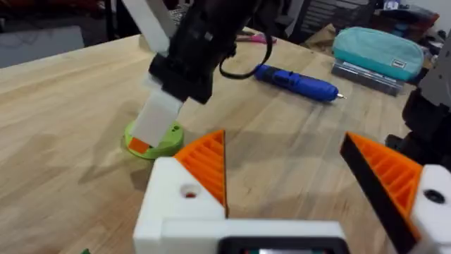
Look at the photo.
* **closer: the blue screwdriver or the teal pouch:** The blue screwdriver
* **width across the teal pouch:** 11.5 cm
